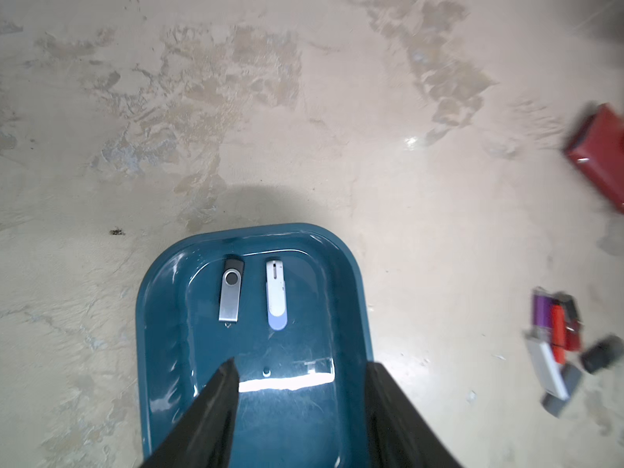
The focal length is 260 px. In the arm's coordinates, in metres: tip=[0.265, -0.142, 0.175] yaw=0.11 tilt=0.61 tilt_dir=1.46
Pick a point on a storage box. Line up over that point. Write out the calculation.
Storage box: at (152, 324)
Where the gripper would land: (280, 307)
Error right in the image ≈ -0.094 m
Error up in the image ≈ -0.003 m
Image right, in the arm's axes = (cos(yaw), sin(yaw)) = (cos(0.11), sin(0.11)) = (0.994, 0.110)
Image up, in the arm's axes = (-sin(yaw), cos(yaw)) = (-0.110, 0.994)
Move = error right × image right + error up × image up = -0.094 × (0.994, 0.110) + (-0.003) × (-0.110, 0.994) = (-0.093, -0.013) m
Goal = tip + move = (0.265, -0.142) + (-0.093, -0.013) = (0.172, -0.155) m
Length of the move = √((-0.093)² + (-0.013)²) = 0.094 m
Lined up before moving (within 0.02 m)? 0.094 ≥ 0.02, so no
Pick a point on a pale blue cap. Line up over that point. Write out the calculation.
Pale blue cap: at (277, 322)
Where the gripper would land: (280, 307)
Error right in the image ≈ -0.003 m
Error up in the image ≈ -0.014 m
Image right, in the arm's axes = (cos(yaw), sin(yaw)) = (cos(0.11), sin(0.11)) = (0.994, 0.110)
Image up, in the arm's axes = (-sin(yaw), cos(yaw)) = (-0.110, 0.994)
Move = error right × image right + error up × image up = -0.003 × (0.994, 0.110) + (-0.014) × (-0.110, 0.994) = (-0.001, -0.014) m
Goal = tip + move = (0.265, -0.142) + (-0.001, -0.014) = (0.264, -0.156) m
Length of the move = √((-0.001)² + (-0.014)²) = 0.014 m
Lined up before moving (within 0.02 m)? 0.014 < 0.02, so yes
